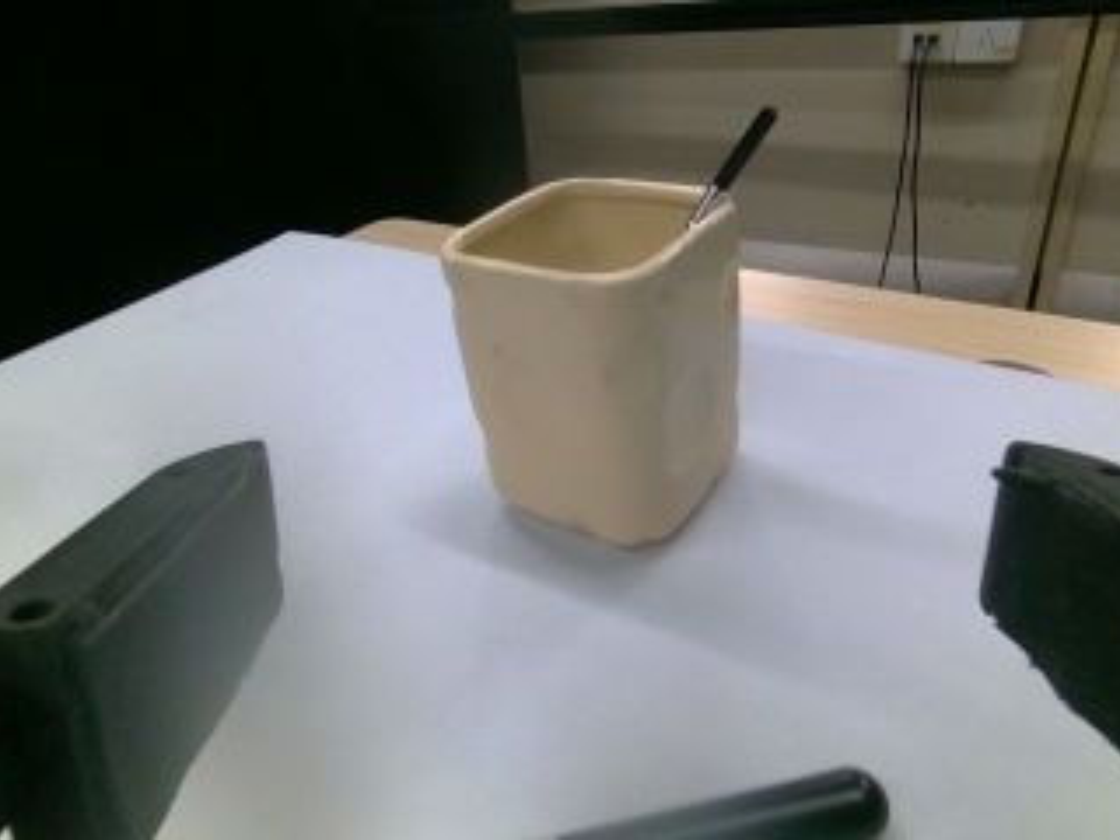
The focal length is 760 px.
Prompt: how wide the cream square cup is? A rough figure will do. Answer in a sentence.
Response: My estimate is 10 cm.

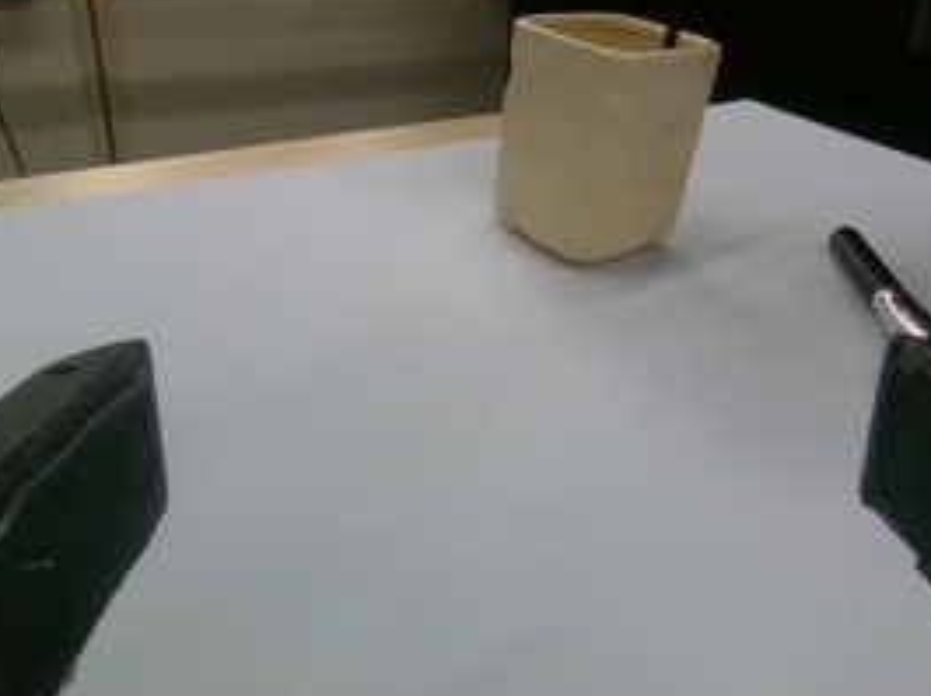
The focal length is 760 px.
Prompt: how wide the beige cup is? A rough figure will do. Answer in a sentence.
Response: My estimate is 9 cm.

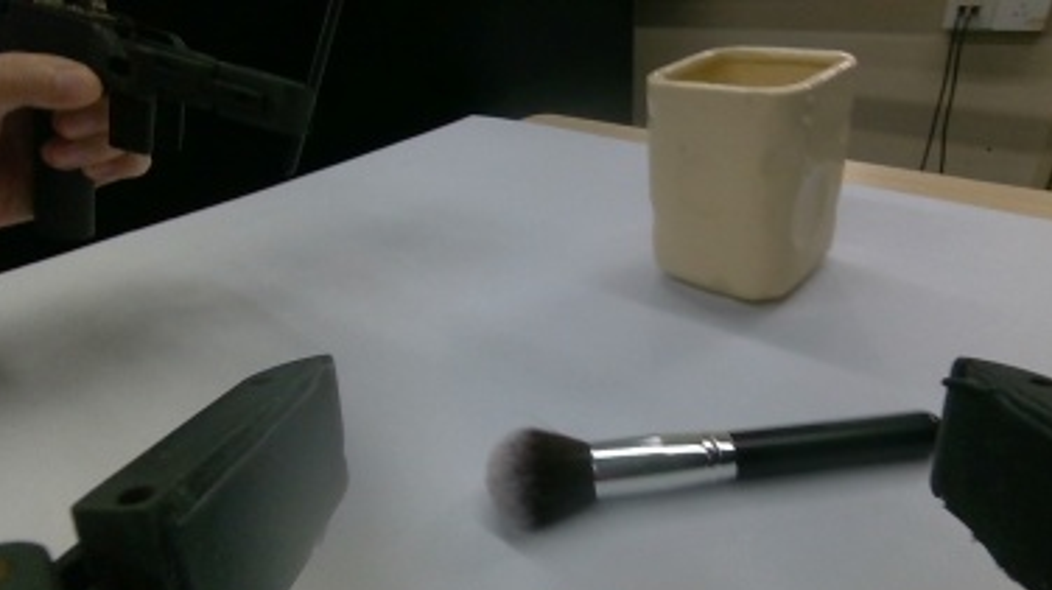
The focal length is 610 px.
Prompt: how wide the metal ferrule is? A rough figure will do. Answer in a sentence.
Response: My estimate is 2 cm.

